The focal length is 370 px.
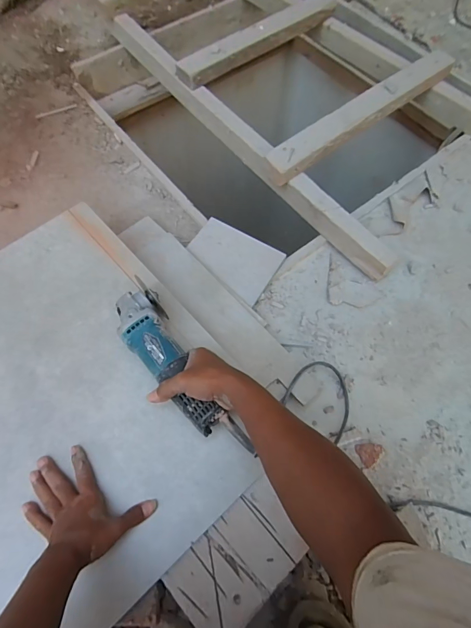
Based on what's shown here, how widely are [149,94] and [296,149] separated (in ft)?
2.029

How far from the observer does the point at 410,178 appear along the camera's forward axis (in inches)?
33.05

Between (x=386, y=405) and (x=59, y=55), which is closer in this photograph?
(x=386, y=405)

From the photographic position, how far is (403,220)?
781mm

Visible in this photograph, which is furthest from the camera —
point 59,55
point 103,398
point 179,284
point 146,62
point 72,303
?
point 59,55

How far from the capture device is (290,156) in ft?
2.367

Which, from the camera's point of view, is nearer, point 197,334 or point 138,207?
point 197,334

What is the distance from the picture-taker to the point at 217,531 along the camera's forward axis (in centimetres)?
49.8

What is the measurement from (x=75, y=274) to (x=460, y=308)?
2.365 ft

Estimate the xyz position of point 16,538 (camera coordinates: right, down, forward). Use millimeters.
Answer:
(-288, 296, 484)

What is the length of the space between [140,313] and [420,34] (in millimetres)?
1129

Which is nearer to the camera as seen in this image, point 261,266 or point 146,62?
point 261,266

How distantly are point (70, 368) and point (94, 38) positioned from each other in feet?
3.334

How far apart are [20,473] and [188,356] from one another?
0.949 ft

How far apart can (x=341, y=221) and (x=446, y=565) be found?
1.905 ft

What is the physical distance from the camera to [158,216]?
0.823m

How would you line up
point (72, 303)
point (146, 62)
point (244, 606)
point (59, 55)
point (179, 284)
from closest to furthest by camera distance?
point (244, 606), point (72, 303), point (179, 284), point (146, 62), point (59, 55)

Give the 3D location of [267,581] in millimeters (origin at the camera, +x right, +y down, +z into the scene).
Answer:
(42, 349, 477)

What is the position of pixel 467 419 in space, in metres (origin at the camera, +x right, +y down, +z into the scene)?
(0.389, 0.176, 0.614)

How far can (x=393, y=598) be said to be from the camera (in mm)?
221

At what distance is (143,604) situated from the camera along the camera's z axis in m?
0.483

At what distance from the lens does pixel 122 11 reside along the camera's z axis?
93.3cm

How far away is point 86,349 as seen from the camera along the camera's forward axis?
1.955 feet
